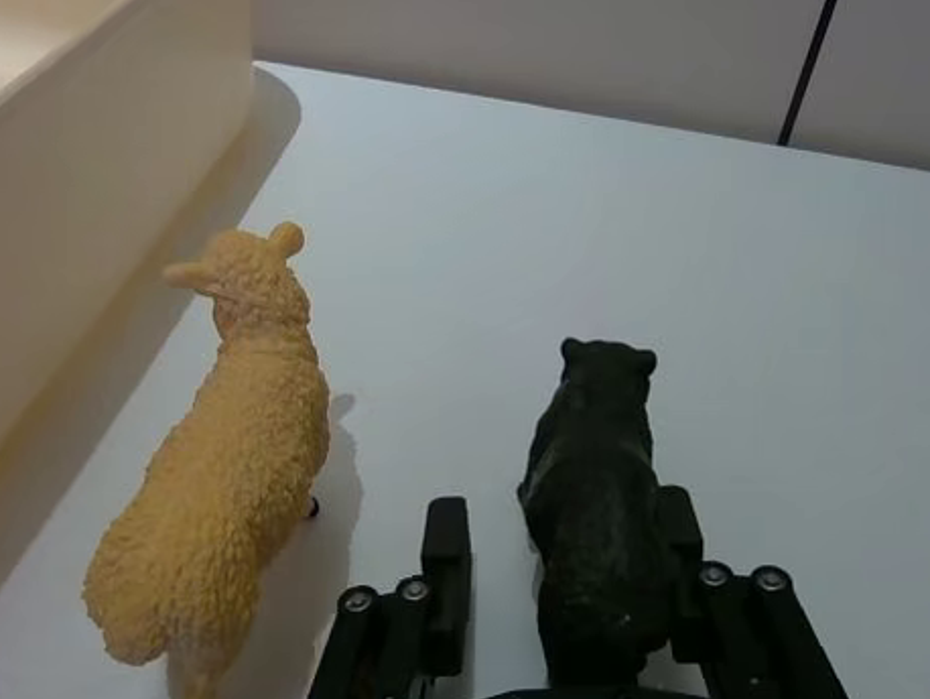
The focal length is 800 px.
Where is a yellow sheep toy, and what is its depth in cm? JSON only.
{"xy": [228, 456], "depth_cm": 14.2}
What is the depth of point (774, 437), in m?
0.239
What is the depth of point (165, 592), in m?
0.126
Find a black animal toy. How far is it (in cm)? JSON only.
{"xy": [593, 478], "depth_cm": 15.4}
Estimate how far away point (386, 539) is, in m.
0.197
